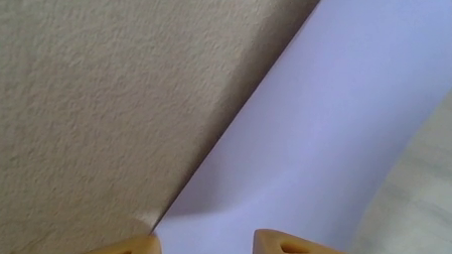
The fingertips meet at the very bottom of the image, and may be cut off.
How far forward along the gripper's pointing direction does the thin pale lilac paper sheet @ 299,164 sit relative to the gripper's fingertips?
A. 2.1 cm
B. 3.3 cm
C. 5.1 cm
B
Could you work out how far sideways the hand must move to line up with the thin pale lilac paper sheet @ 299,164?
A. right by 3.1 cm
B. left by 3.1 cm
A
